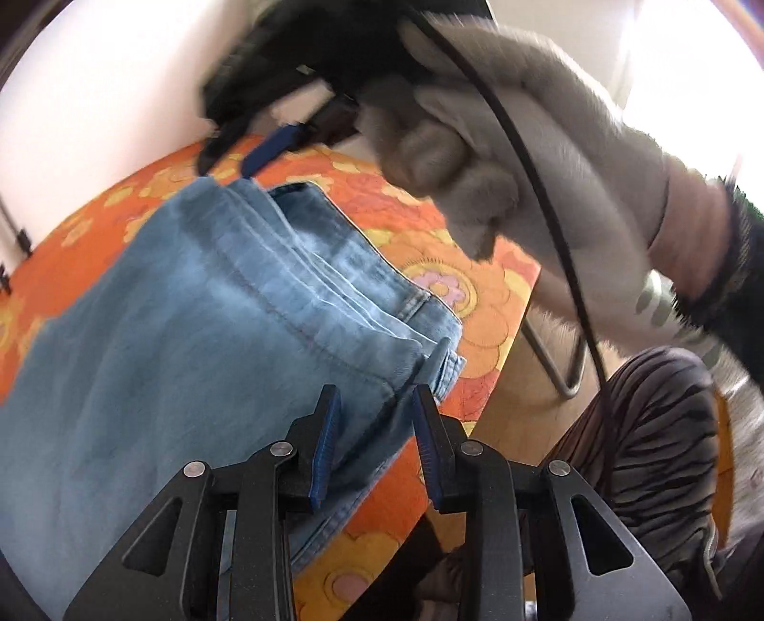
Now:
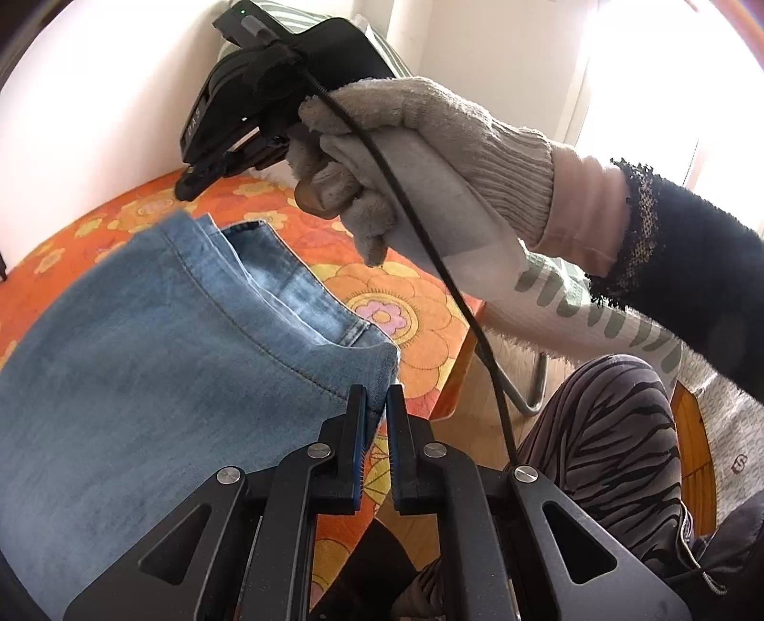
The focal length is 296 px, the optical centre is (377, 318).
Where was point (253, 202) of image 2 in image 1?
[296, 166]
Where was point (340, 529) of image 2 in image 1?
[392, 520]
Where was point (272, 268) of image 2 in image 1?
[322, 232]
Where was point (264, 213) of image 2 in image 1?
[308, 176]
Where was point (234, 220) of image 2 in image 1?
[276, 183]
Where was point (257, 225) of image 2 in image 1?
[304, 186]
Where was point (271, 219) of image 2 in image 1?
[318, 182]
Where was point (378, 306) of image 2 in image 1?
[435, 277]
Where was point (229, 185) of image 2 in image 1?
hidden
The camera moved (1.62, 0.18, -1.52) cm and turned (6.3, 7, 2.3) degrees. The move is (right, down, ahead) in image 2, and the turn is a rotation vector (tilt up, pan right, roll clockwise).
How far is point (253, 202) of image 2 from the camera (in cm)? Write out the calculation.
Same point in image 1: (296, 166)
Lens distortion: too large to triangulate
Depth ≈ 38.4 cm
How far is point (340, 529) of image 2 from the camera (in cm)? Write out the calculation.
Same point in image 1: (392, 520)
Lens distortion: too large to triangulate
Depth ≈ 12.3 cm
